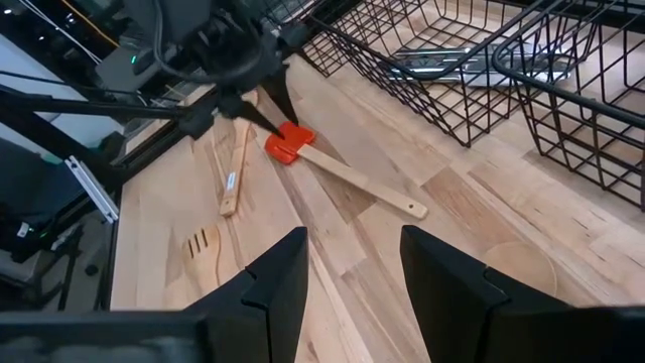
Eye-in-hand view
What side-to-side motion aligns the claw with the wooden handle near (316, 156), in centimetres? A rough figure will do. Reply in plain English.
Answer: The side-to-side move that centers the gripper on the wooden handle near (316, 156) is 3 cm left.
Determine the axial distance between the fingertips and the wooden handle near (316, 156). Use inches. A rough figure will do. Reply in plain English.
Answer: The forward offset of the wooden handle near (316, 156) from the gripper's fingertips along the gripper's axis is 13 in.
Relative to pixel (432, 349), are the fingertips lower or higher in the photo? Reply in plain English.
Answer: The fingertips are higher in the photo.
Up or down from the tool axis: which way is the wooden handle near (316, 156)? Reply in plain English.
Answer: In the tool frame, pointing straight at the wooden handle near (316, 156) requires the gripper to move down.
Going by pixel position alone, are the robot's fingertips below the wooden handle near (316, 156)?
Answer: Yes.
